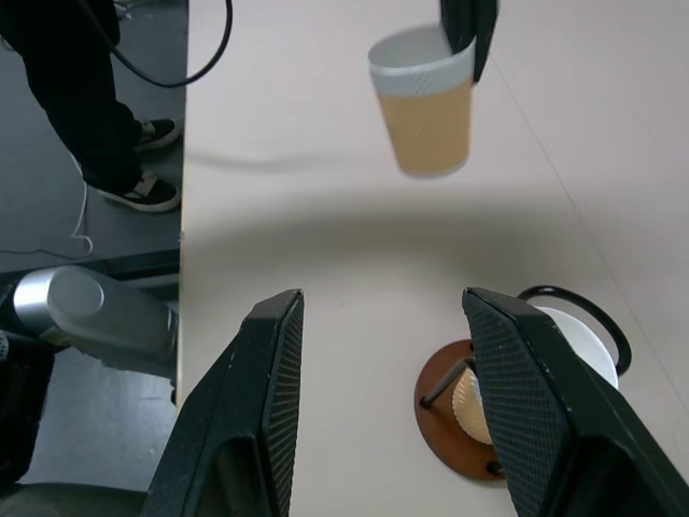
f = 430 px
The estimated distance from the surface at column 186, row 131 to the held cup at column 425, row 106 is 31 cm.
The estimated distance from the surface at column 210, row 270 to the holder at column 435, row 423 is 23 cm.
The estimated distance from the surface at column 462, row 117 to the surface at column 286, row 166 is 22 cm.
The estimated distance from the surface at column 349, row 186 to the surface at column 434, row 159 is 16 cm.
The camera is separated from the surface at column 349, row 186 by 45 cm.
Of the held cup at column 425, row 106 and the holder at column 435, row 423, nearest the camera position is the held cup.
